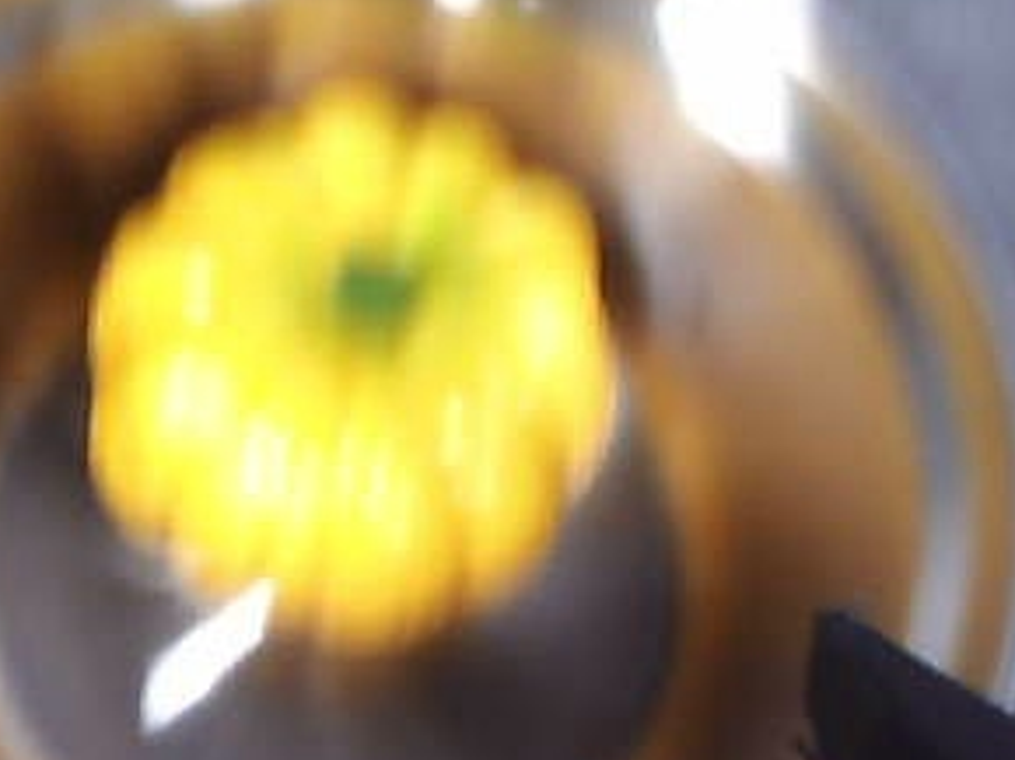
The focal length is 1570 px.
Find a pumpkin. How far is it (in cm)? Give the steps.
Location: (348, 351)
Endpoints: (106, 259), (597, 464)
Apparent span = sqrt((597 - 106)**2 + (464 - 259)**2) = 532 px
Physical span ~ 7.8 cm
Depth = focal length * physical span / apparent span = 1570 * 7.8 / 532 = 23.0 cm
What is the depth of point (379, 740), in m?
0.25
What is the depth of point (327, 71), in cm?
23.4
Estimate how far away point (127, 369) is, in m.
0.23
